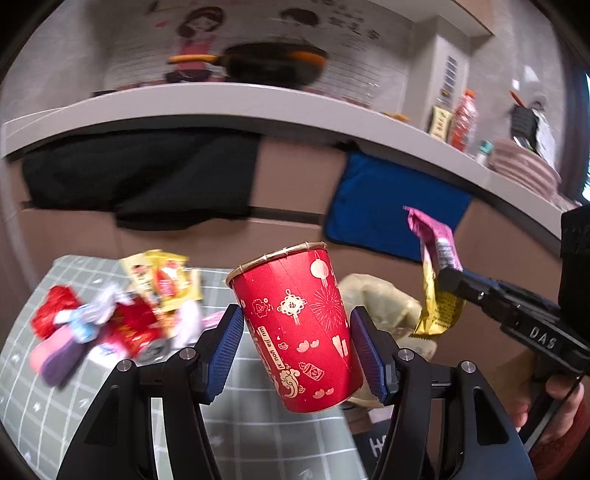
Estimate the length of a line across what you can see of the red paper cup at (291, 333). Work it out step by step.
Actual size ≈ 4.8 cm
Opposite edges: (255, 346), (346, 314)
Size in pixels = √((346 - 255)² + (346 - 314)²) = 96 px
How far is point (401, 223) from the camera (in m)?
0.461
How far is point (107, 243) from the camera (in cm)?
38.5
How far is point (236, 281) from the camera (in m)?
0.105
